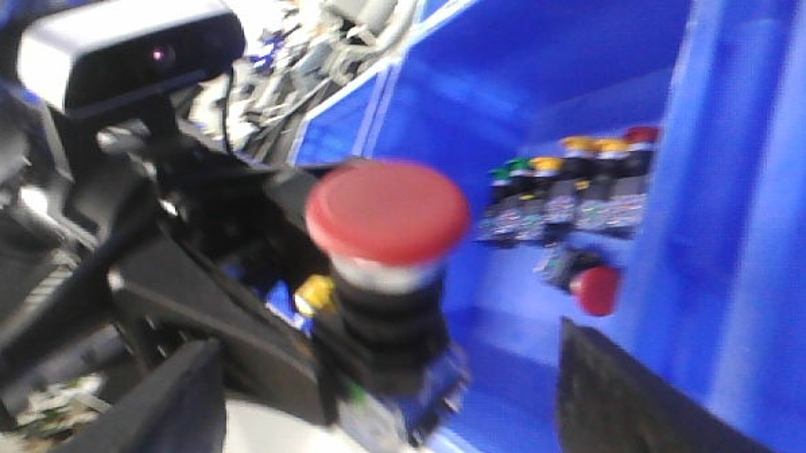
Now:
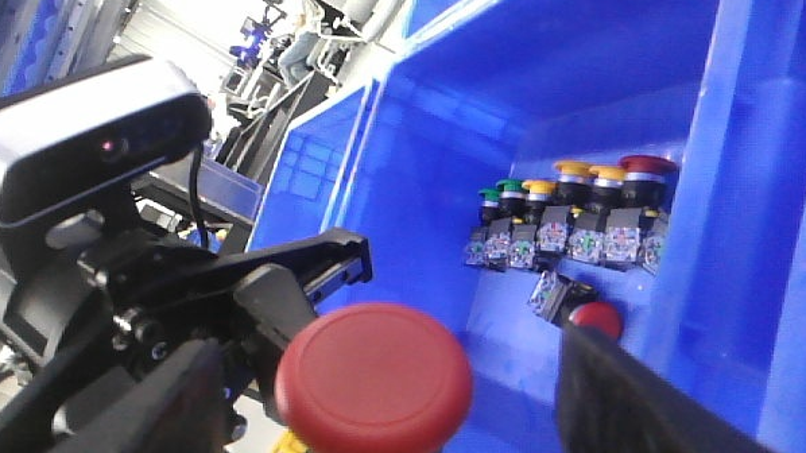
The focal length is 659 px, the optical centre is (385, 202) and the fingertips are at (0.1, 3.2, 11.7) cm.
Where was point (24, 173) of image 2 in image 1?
[87, 66]
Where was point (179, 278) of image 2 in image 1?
[216, 177]
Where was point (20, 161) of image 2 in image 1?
[84, 55]
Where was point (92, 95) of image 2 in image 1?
[142, 8]
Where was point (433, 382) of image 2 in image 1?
[436, 210]
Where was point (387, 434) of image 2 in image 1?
[397, 239]
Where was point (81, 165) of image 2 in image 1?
[134, 69]
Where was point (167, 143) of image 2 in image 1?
[207, 56]
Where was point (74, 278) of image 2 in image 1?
[124, 172]
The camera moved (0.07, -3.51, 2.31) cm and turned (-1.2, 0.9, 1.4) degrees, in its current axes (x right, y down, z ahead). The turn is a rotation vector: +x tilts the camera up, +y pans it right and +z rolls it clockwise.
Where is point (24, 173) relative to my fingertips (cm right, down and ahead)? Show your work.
In image 1: (87, 66)
Lens distortion: small
With the camera's turn undone = (87, 66) rotated by (1.2, -0.9, -1.4) degrees = (70, 58)
Parallax in y = 58 - 173 = -115 px
Pixels from centre = 58 - 202 = -144 px
Depth = (focal length × move down - pixels from centre × move ahead) / parallax = (659 × (-3.51) - (-144) × 2.31) / (-115) = (-2313.09 - (-332.64)) / (-115) = -1980.45 / (-115) = 17.2 cm
Right of the camera = (x - centre x) × depth / focal length = (24 - 385) × 17.2 / 659 = -9.4 cm
Down from the camera = (y - centre y) × depth / focal length = (173 - 202) × 17.2 / 659 = -0.8 cm
Offset = (right, down, depth) - fingertips = (-9.4, -0.8, 17.2) - (0.1, 3.2, 11.7) = (-9.5, -4.0, 5.5) cm
Would the fingertips close on that exact spot? no
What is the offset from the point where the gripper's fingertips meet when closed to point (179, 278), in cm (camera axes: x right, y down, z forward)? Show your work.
In image 1: (216, 177)
Lens distortion: small
With the camera's turn undone = (216, 177) rotated by (1.2, -0.9, -1.4) degrees = (204, 167)
Parallax in y = 167 - 278 = -111 px
Pixels from centre = 167 - 202 = -35 px
Depth = (focal length × move down - pixels from centre × move ahead) / parallax = (659 × (-3.51) - (-35) × 2.31) / (-111) = (-2313.09 - (-80.85)) / (-111) = -2232.24 / (-111) = 20.1 cm
Right of the camera = (x - centre x) × depth / focal length = (179 - 385) × 20.1 / 659 = -6.3 cm
Down from the camera = (y - centre y) × depth / focal length = (278 - 202) × 20.1 / 659 = 2.3 cm
Offset = (right, down, depth) - fingertips = (-6.3, 2.3, 20.1) - (0.1, 3.2, 11.7) = (-6.4, -0.9, 8.4) cm
Would the fingertips close on that exact spot? no
